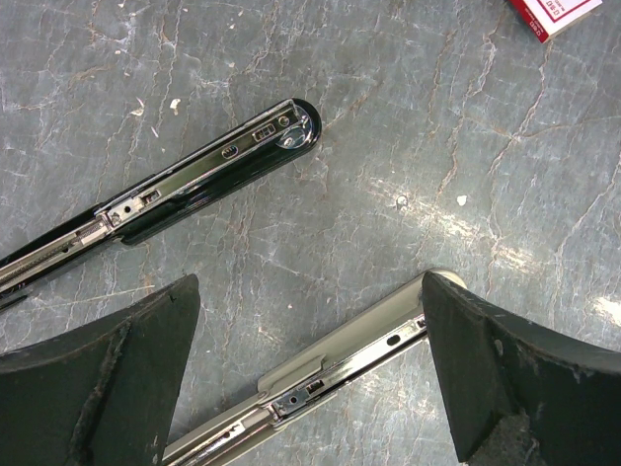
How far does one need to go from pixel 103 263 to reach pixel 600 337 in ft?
1.131

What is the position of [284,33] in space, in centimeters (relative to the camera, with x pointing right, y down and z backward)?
(-1.7, -13.4, -26.0)

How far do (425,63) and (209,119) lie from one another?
0.150 m

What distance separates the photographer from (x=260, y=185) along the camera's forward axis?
26.0cm

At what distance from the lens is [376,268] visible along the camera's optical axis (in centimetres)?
26.1

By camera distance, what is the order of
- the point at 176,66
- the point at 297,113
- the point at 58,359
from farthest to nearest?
the point at 176,66 > the point at 297,113 > the point at 58,359

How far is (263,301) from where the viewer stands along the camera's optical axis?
0.261 meters

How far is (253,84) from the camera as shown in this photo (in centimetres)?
26.0

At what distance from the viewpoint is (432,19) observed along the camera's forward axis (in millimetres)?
259

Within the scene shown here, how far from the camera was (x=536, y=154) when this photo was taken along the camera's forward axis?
261mm

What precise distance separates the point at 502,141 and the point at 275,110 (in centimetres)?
15.4

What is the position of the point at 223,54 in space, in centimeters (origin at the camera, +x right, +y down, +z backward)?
(-5.8, -12.0, -26.0)

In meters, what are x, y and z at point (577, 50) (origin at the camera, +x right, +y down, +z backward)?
(0.182, -0.125, -0.260)

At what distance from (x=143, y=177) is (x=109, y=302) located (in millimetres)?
88

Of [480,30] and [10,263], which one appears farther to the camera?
[480,30]

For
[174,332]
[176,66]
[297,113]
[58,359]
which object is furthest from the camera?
[176,66]

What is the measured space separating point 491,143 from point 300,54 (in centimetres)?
14.2

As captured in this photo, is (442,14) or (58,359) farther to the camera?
(442,14)

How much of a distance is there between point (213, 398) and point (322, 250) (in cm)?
12.5

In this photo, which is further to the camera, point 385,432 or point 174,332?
point 385,432

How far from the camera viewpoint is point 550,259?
262 mm

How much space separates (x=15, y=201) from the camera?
259 millimetres

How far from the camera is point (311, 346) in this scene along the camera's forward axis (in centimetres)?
26.0
